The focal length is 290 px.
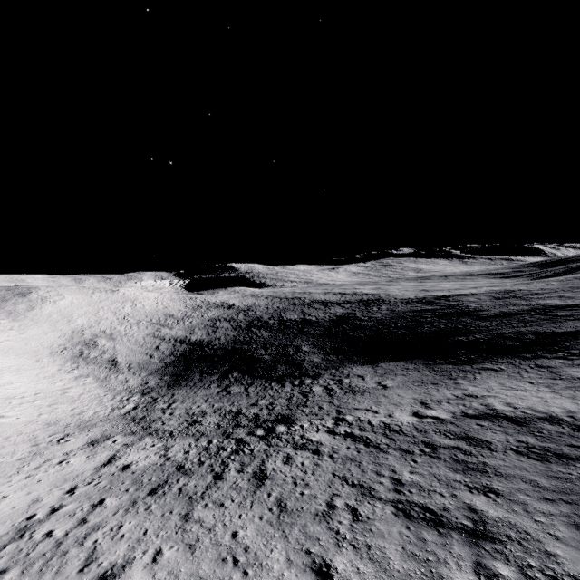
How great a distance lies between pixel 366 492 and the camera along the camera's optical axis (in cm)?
1012

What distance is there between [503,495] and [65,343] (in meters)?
67.0

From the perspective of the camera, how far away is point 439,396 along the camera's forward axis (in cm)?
1925

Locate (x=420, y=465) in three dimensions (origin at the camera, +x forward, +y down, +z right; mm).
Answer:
(11344, 6859, 5122)

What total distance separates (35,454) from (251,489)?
18010 mm

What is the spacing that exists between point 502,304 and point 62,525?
5429 centimetres

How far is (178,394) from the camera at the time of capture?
117ft

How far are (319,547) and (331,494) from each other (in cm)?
265

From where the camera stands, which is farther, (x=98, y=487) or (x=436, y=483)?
(x=98, y=487)

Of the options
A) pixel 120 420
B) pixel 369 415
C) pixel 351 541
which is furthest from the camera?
pixel 120 420

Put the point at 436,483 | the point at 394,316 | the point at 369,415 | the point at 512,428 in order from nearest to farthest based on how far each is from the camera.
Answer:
the point at 436,483
the point at 512,428
the point at 369,415
the point at 394,316

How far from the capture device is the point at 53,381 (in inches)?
1628

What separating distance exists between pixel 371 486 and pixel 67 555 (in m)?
9.90

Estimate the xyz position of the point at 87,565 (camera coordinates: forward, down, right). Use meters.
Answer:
(8.25, 7.85, -5.76)

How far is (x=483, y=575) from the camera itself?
629 cm

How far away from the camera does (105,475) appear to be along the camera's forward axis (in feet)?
50.2

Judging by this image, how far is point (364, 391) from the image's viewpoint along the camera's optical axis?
24.3 metres

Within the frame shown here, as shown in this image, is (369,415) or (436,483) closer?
(436,483)

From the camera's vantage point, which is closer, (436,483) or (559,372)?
(436,483)

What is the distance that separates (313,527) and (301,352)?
117ft

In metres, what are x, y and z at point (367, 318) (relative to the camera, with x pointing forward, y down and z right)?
(56.06, 5.52, 14.98)

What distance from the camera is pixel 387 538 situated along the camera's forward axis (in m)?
7.77

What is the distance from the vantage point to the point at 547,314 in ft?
112
